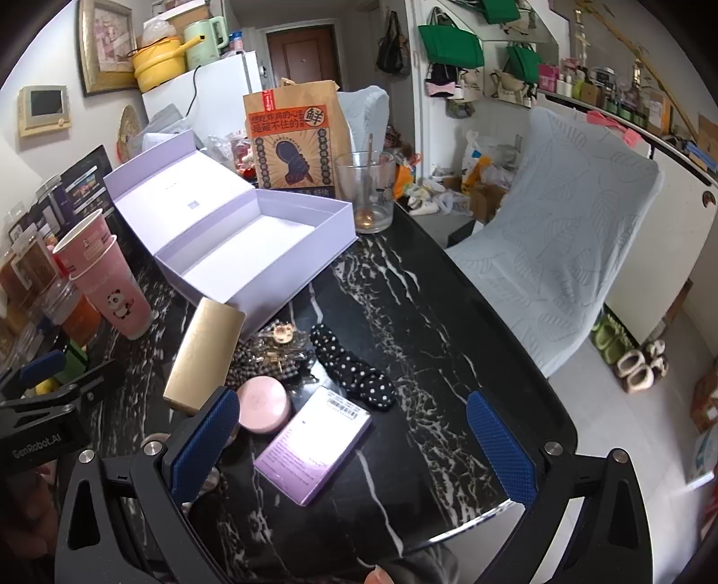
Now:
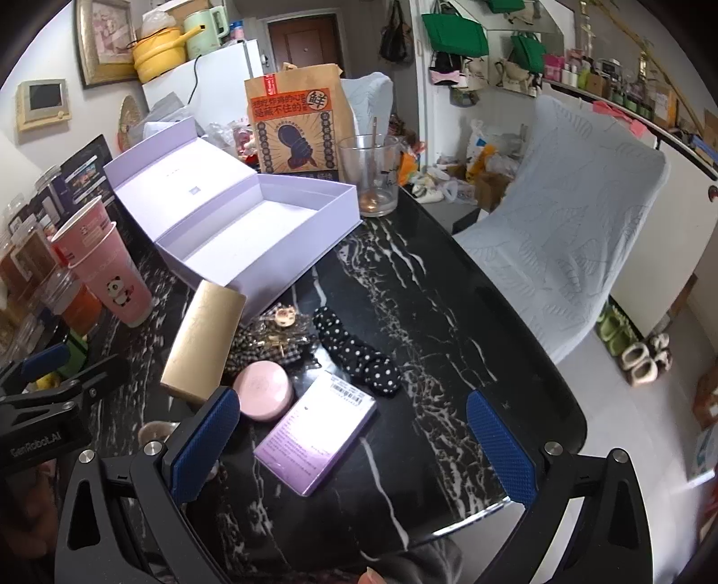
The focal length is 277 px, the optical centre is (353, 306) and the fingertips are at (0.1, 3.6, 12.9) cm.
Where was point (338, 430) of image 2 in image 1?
[334, 442]
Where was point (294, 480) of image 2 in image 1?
[292, 490]
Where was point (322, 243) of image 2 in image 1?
[319, 260]
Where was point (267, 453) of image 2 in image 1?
[266, 464]
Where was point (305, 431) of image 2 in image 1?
[303, 443]
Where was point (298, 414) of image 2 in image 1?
[296, 428]
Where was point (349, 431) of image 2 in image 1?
[345, 444]
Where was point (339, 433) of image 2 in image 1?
[335, 445]
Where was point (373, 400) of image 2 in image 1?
[368, 414]
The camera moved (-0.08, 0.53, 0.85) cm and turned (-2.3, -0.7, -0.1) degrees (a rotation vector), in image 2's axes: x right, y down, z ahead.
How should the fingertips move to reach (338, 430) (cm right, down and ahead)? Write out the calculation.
In image 1: (334, 442)
Lens distortion: small
Corrected for the turn = (334, 442) rotated by (2.3, 0.7, 0.1) degrees = (337, 428)
Disparity in y = 428 - 430 = -2 px, too small to triangulate
Depth ≈ 18.5 cm
Right of the camera ≈ -1.1 cm
Down from the camera ≈ 8.9 cm
From the fingertips = (right, down, depth) - fingertips = (-1.1, 8.9, 18.5) - (0.1, 3.6, 12.9) = (-1.2, 5.3, 5.6) cm
Between the fingers? no
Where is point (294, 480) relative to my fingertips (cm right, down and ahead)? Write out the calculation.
In image 1: (292, 490)
Lens distortion: too large to triangulate
Depth ≈ 16.2 cm
Right of the camera ≈ -4.1 cm
Down from the camera ≈ 12.1 cm
From the fingertips = (right, down, depth) - fingertips = (-4.1, 12.1, 16.2) - (0.1, 3.6, 12.9) = (-4.2, 8.5, 3.3) cm
Between the fingers? no
